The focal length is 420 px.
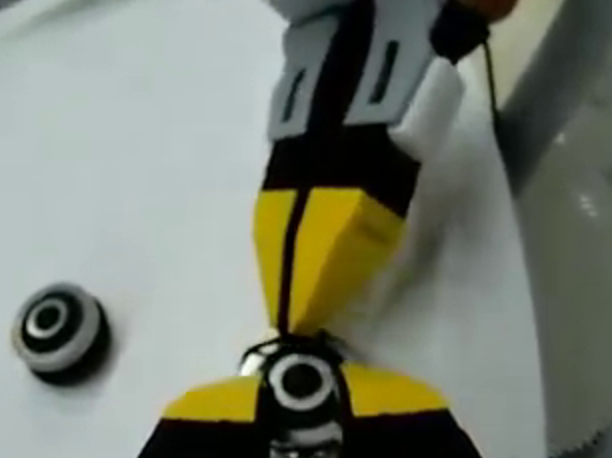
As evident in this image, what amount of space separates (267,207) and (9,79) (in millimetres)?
479

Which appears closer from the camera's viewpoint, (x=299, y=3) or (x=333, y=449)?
(x=333, y=449)

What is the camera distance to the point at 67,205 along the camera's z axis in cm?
22.7

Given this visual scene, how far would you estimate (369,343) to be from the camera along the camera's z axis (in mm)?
156

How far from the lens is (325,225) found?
127mm

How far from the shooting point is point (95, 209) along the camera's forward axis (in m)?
0.222

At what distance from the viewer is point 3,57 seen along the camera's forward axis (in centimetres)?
49.9

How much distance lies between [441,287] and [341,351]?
5.4 centimetres

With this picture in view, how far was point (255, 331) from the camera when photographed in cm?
16.4

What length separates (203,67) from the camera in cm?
34.7

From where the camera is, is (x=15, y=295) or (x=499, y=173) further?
(x=499, y=173)

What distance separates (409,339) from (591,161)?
0.477 ft

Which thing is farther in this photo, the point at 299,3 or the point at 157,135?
the point at 157,135

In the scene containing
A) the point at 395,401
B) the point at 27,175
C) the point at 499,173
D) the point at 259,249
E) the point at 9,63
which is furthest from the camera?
the point at 9,63

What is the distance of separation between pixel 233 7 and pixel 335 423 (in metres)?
0.508

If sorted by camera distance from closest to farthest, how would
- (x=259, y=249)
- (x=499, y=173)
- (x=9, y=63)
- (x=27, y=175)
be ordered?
(x=259, y=249), (x=499, y=173), (x=27, y=175), (x=9, y=63)

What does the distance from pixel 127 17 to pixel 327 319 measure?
1.912 feet

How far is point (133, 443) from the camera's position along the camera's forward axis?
0.428 ft

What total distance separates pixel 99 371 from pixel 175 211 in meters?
0.095

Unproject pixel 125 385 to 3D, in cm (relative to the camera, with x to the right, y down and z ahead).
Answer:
(-6.9, 6.2, 14.7)

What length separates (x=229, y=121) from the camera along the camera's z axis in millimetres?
276

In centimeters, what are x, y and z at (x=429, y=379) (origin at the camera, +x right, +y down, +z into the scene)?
(4.4, 5.5, 14.3)

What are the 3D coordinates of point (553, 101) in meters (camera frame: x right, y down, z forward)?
(0.153, -0.074, 0.221)
